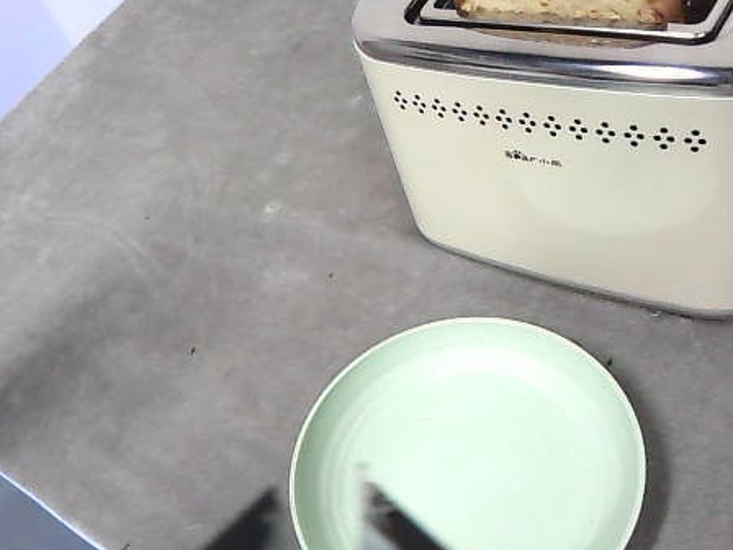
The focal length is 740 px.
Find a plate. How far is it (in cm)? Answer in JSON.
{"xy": [488, 424], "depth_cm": 44.6}
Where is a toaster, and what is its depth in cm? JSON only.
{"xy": [648, 166], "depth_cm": 35.5}
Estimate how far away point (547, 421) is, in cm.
43.8
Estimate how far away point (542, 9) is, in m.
0.359
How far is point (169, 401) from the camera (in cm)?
54.6
